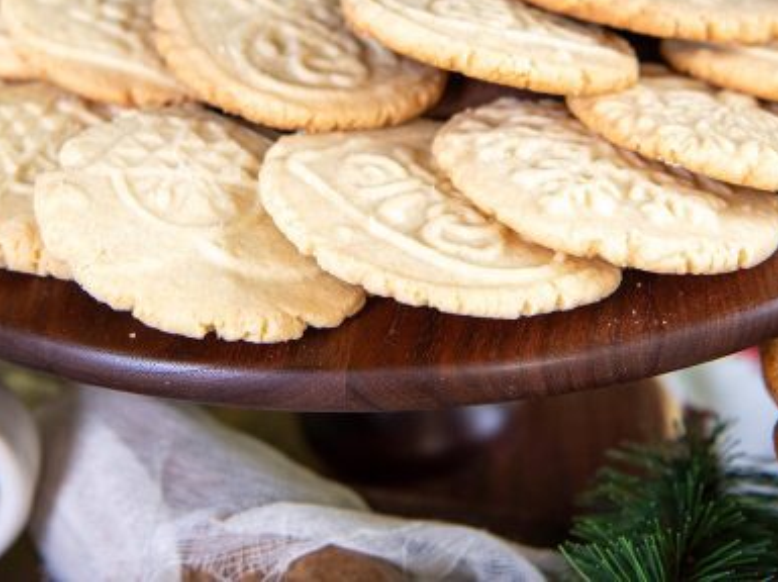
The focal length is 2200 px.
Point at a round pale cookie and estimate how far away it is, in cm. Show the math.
Position in the image: (413, 227)
Endpoints: (267, 162), (599, 300)
Span in pixels = √((599 - 267)² + (300 - 162)²) = 360 px
True span ≈ 7.8 cm
Distance from the camera = focal length × true span / span in pixels = 2200 × 7.8 / 360 = 47.7 cm
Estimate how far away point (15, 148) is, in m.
0.521
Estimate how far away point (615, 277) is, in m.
0.474
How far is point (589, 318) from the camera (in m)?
0.469
